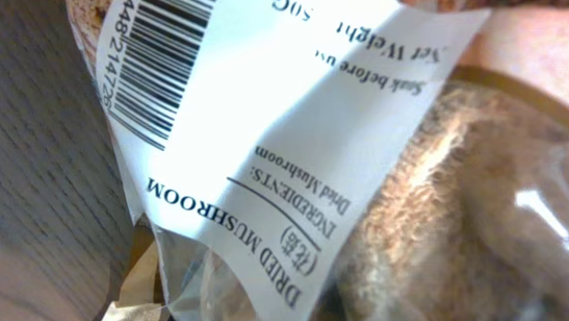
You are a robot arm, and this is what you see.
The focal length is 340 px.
[request] Depth to the spot at pixel column 35, row 136, please. Roughly is fine.
[reply] Approx. 9 cm.
[request] Work out whether the spot at pixel column 100, row 129 or the spot at pixel column 55, row 280 is the more distant one.
[reply] The spot at pixel column 55, row 280.
[request] The spot at pixel column 27, row 17 closer than 3 cm to the lens? True or false?
[reply] False.
[request] Along the camera's optical axis, how much farther is the spot at pixel column 128, row 263 than the spot at pixel column 20, row 5? Roughly is fine.
[reply] Approx. 3 cm.
